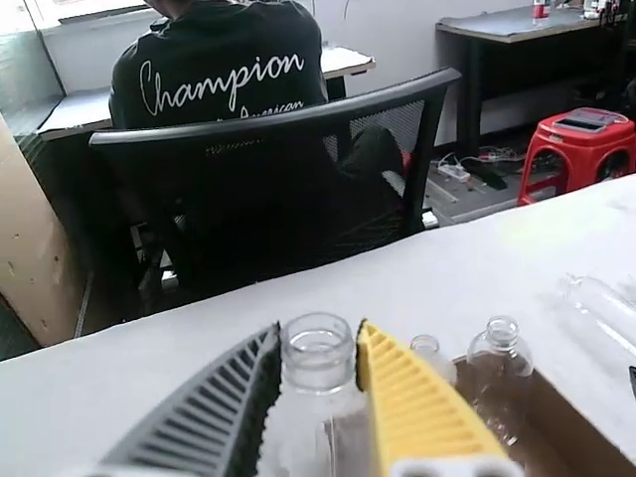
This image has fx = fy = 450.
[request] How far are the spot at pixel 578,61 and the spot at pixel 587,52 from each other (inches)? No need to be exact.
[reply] 2in.
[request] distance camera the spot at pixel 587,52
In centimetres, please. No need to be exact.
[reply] 215cm.
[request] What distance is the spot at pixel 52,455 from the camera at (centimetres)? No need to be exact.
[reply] 40cm.
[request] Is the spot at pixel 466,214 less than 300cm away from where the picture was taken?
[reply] Yep.
